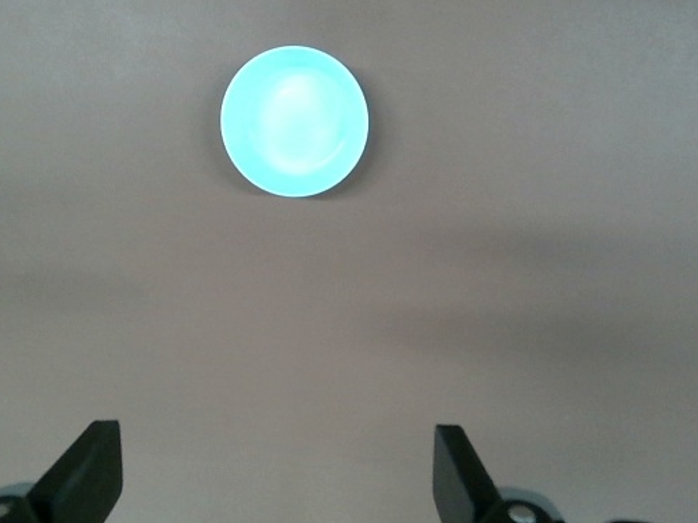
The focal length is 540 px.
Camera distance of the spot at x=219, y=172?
around 477 mm

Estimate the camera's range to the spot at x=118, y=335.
around 518 mm

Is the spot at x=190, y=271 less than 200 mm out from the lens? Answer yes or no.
no

